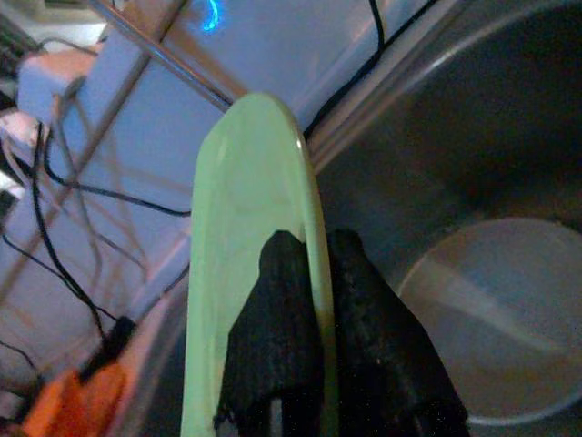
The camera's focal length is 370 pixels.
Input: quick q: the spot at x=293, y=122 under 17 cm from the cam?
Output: yep
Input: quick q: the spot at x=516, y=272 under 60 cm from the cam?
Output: yep
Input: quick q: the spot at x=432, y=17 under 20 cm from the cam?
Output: nope
